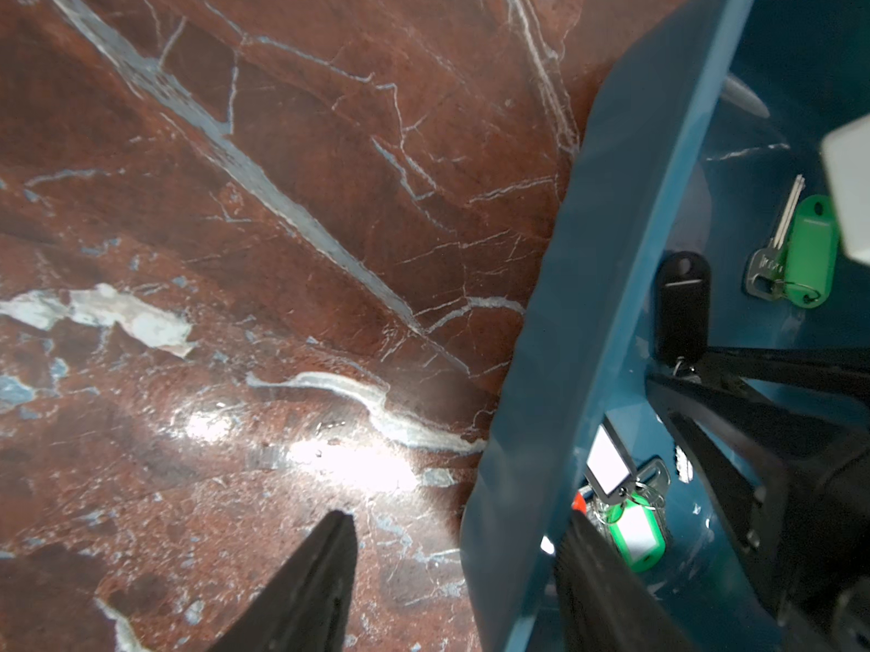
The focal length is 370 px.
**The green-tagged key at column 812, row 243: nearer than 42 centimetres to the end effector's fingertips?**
Yep.

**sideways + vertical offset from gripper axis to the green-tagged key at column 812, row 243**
16.2 centimetres right; 4.2 centimetres up.

